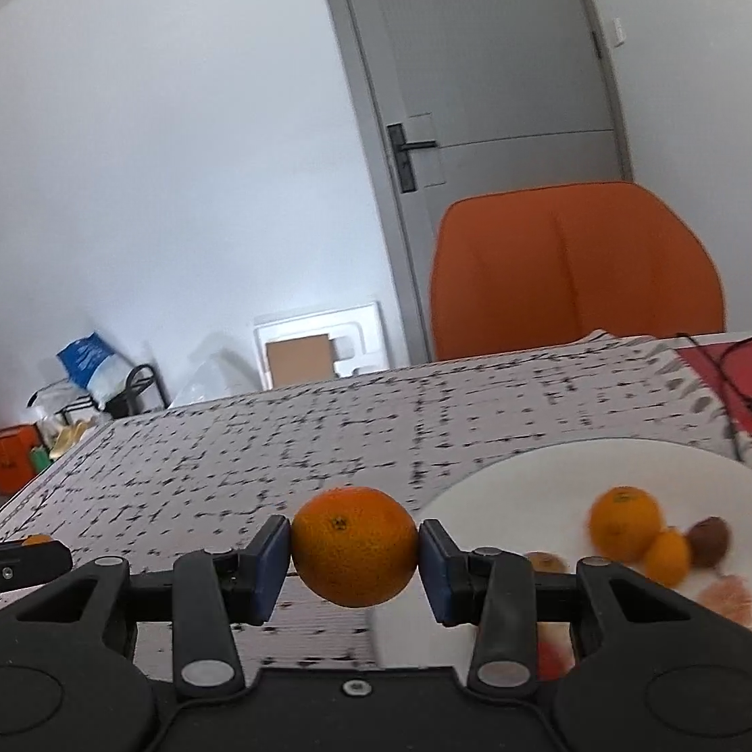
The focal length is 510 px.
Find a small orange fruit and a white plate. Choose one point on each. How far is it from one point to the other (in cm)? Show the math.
Small orange fruit: at (351, 536), depth ≈ 12.2 cm
White plate: at (528, 503), depth ≈ 25.3 cm
Offset in the image plane ≈ 9.4 cm
Depth offset = 25.3 − 12.2 = 13.1 cm
Distance = √(offset in the image plane² + depth offset²) = √(9.4² + 13.1²) = 16.1 cm
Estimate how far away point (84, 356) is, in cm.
177.4
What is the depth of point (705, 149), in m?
0.888
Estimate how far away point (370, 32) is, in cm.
131.0
